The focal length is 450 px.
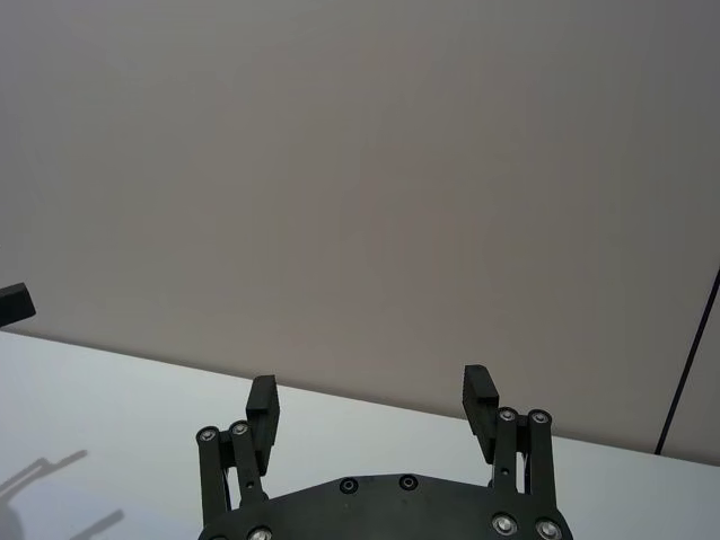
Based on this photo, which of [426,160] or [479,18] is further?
[426,160]

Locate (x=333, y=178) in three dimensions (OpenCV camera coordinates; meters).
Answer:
(-0.024, -0.082, 0.400)

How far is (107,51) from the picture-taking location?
409 mm

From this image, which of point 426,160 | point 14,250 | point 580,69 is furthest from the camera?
point 14,250

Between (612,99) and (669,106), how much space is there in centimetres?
3.9

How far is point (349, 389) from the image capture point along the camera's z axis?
0.479m

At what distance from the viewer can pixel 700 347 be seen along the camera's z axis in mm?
372

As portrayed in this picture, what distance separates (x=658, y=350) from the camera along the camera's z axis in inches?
15.04

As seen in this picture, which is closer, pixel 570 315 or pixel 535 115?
pixel 535 115

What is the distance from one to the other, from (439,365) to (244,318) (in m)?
0.213

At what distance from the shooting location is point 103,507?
34.6 cm

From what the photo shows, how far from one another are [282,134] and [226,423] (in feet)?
0.923

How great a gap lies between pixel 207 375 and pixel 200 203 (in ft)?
0.649

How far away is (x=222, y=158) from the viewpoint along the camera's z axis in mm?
419

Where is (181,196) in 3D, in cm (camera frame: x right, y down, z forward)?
(-18.0, -7.4, 44.5)

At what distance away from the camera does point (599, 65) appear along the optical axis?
317 millimetres

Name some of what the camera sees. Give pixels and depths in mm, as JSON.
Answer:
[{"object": "plain grey wall", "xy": [360, 167], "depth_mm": 389}]

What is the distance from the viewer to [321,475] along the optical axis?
38.1cm
